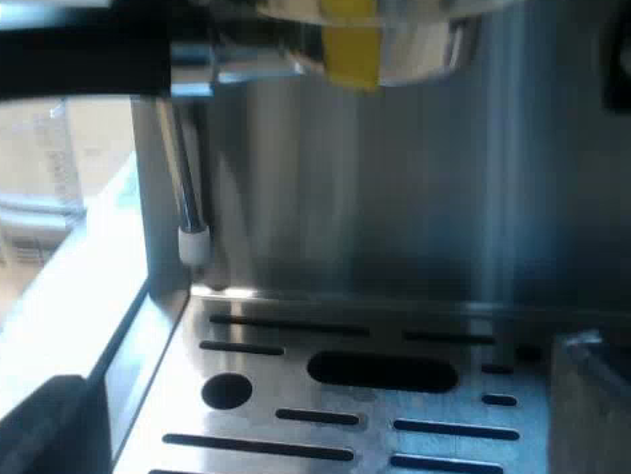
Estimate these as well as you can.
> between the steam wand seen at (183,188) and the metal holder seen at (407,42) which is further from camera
The steam wand
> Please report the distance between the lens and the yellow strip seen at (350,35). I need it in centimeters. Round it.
20 cm
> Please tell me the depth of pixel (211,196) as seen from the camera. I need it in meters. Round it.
0.32 m
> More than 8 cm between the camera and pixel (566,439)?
Yes
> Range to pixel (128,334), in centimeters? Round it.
34 cm
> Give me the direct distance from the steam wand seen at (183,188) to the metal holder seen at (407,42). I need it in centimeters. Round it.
14 cm
